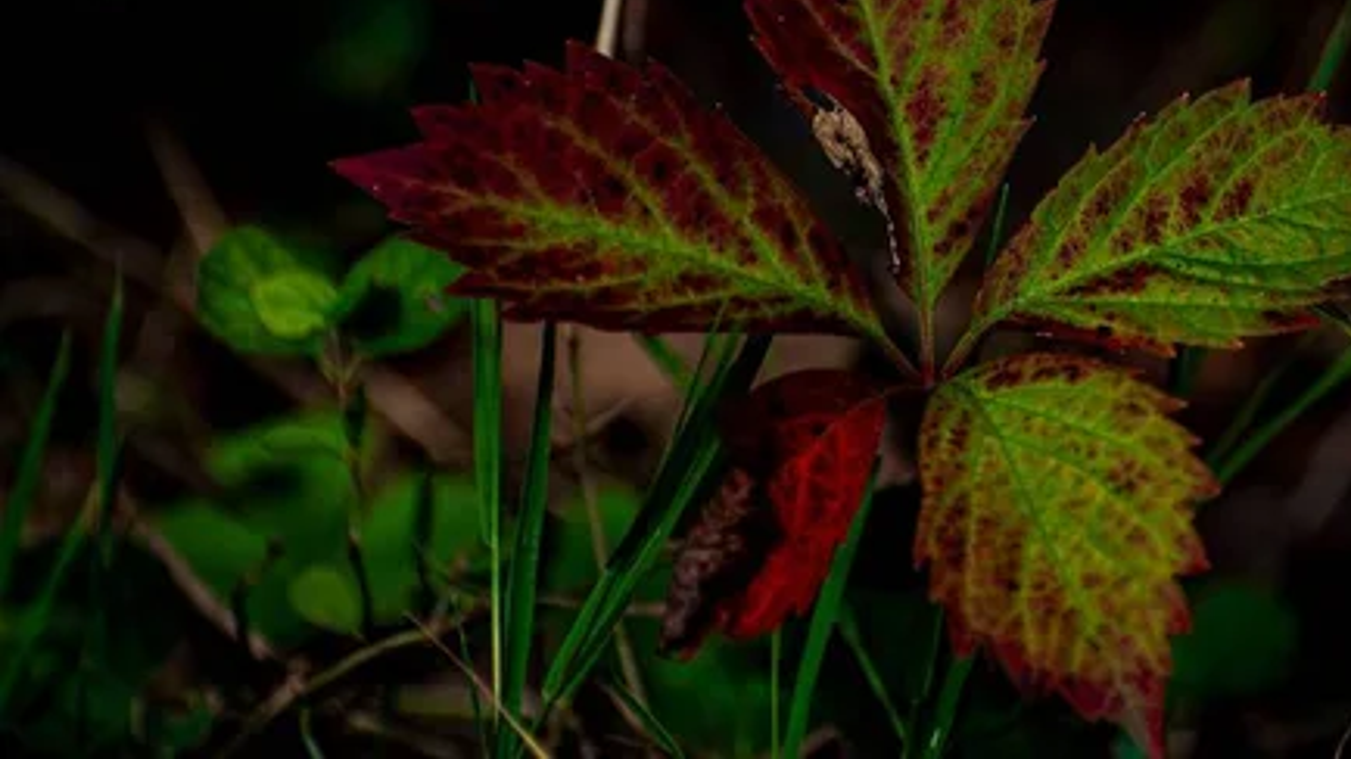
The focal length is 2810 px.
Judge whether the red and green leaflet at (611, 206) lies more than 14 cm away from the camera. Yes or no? Yes
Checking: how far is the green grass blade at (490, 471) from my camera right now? 36.1 cm
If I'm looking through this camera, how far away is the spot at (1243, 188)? 34.2 cm
